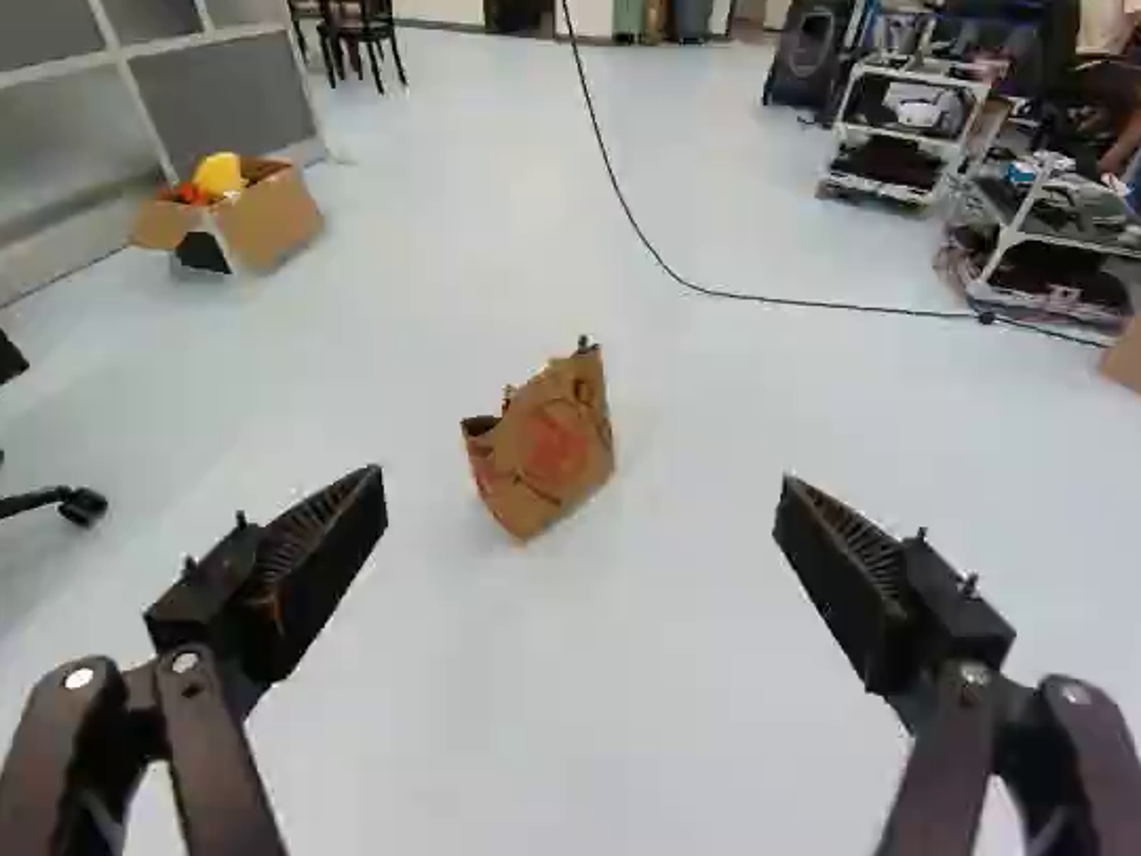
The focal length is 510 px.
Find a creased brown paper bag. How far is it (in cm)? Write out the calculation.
Location: (545, 452)
Edge pixels: (477, 492), (606, 403)
Apparent span = √((606 − 477)² + (492 − 403)²) = 157 px
Actual span ≈ 35.1 cm
Distance from the camera = focal length × actual span ÷ apparent span = 510 × 35.1 ÷ 157 = 114.0 cm
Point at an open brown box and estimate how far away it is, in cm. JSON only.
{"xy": [271, 222], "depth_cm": 189.8}
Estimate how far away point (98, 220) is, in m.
2.009
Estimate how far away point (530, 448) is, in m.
1.044
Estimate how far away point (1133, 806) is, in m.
0.078
